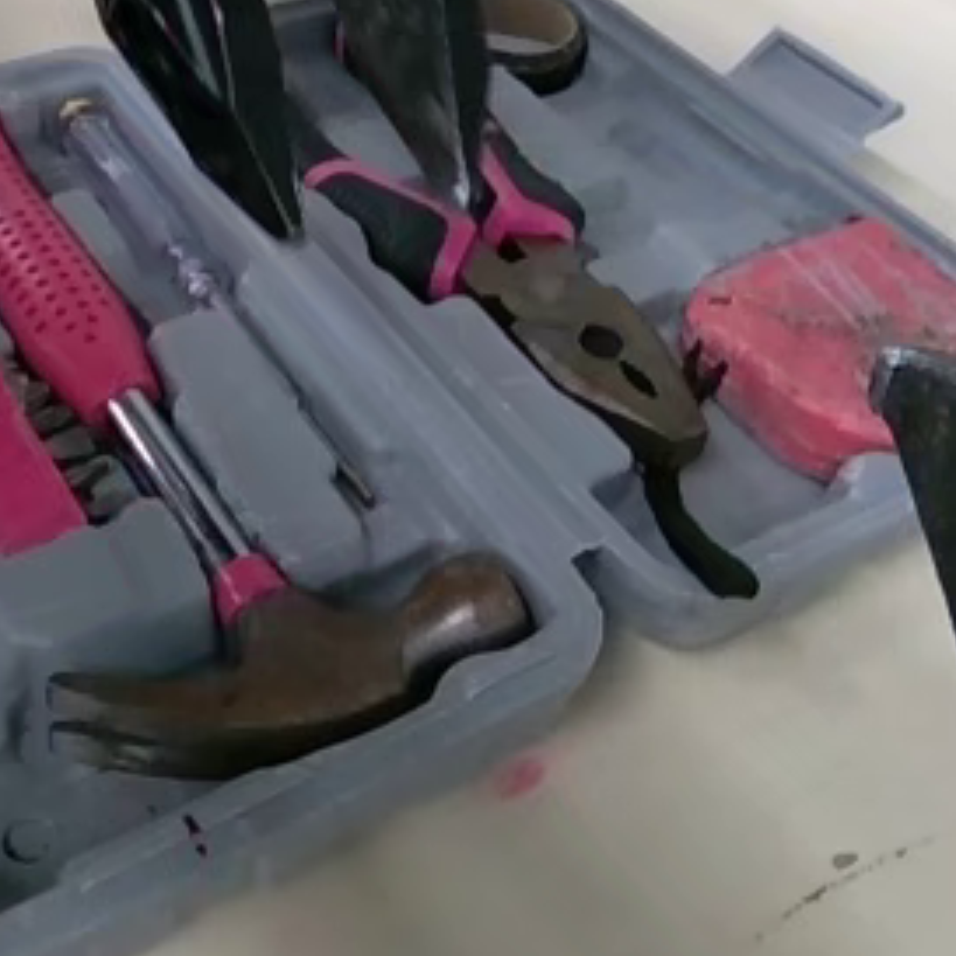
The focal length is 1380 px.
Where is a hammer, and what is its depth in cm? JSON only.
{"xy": [313, 674], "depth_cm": 20.8}
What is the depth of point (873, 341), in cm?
26.2
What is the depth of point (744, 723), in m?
0.222
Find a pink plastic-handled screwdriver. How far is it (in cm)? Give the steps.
Location: (71, 323)
Endpoints: (50, 384), (135, 328)
Size in pixels = sqrt((135 - 50)^2 + (384 - 328)^2) = 102 px
Actual size: about 2.0 cm
Depth = focal length * actual size / size in pixels = 1380 * 2.0 / 102 = 27.1 cm
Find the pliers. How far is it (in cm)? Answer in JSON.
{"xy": [513, 253], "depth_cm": 28.8}
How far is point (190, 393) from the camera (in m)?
0.253
